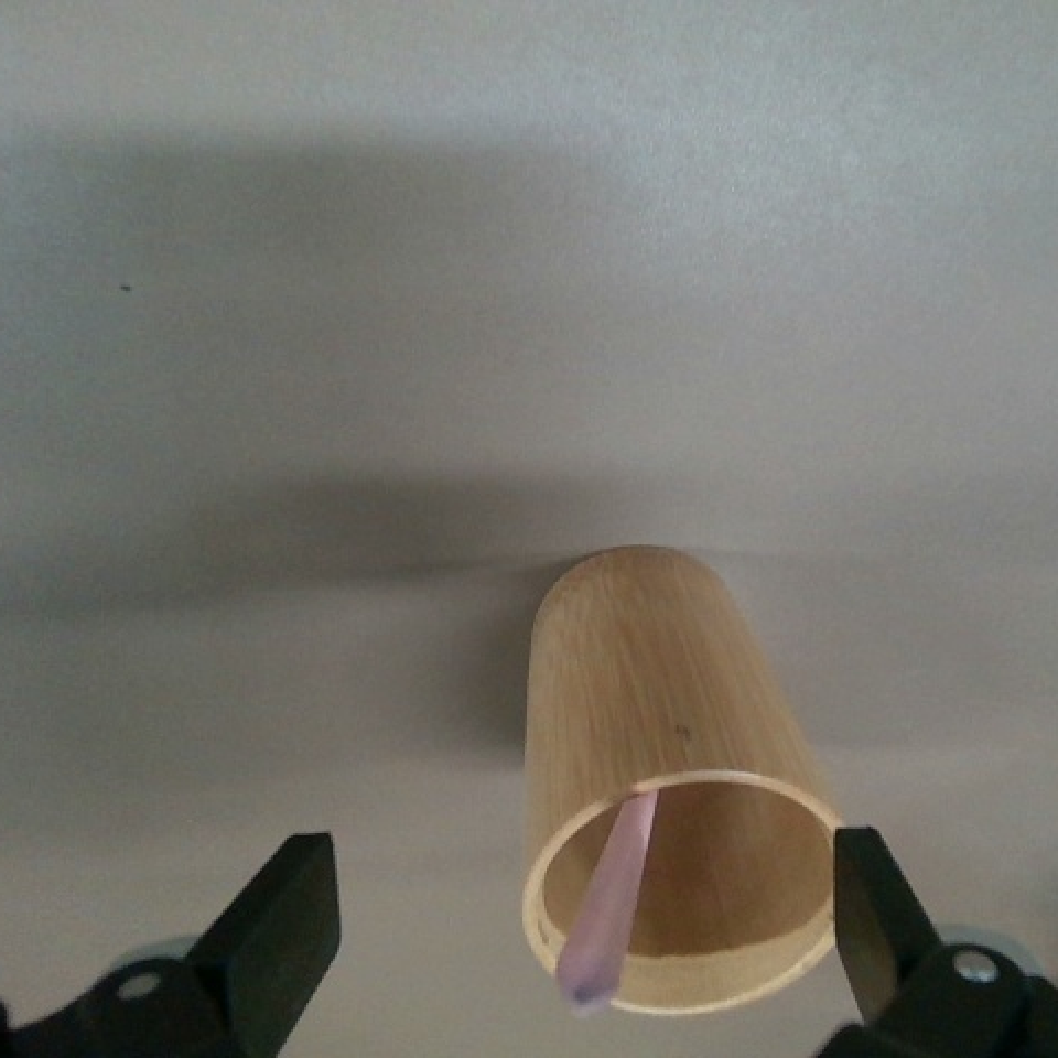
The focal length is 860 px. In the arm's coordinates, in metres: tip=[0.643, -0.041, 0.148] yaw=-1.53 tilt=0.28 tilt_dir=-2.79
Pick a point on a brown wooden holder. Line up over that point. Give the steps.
Brown wooden holder: at (673, 761)
Where the gripper would land: (570, 545)
Error right in the picture ≈ 0.021 m
Error up in the picture ≈ -0.006 m
Picture right, in the arm's axes = (cos(yaw), sin(yaw)) = (cos(-1.53), sin(-1.53)) = (0.041, -0.999)
Picture up, in the arm's axes = (-sin(yaw), cos(yaw)) = (0.999, 0.041)
Move = error right × picture right + error up × picture up = 0.021 × (0.041, -0.999) + (-0.006) × (0.999, 0.041) = (-0.005, -0.021) m
Goal = tip + move = (0.643, -0.041) + (-0.005, -0.021) = (0.638, -0.062) m
Distance to move = √((-0.005)² + (-0.021)²) = 0.022 m
Lined up before the move (within 0.02 m)? 0.022 ≥ 0.02, so no
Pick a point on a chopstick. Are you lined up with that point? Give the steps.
Chopstick: at (609, 904)
Where the gripper would land: (570, 545)
Error right in the picture ≈ 0.004 m
Error up in the picture ≈ -0.024 m
Picture right, in the arm's axes = (cos(yaw), sin(yaw)) = (cos(-1.53), sin(-1.53)) = (0.041, -0.999)
Picture up, in the arm's axes = (-sin(yaw), cos(yaw)) = (0.999, 0.041)
Move = error right × picture right + error up × picture up = 0.004 × (0.041, -0.999) + (-0.024) × (0.999, 0.041) = (-0.024, -0.005) m
Goal = tip + move = (0.643, -0.041) + (-0.024, -0.005) = (0.619, -0.046) m
Distance to move = √((-0.024)² + (-0.005)²) = 0.025 m
Lined up (within 0.02 m)? 0.025 ≥ 0.02, so no
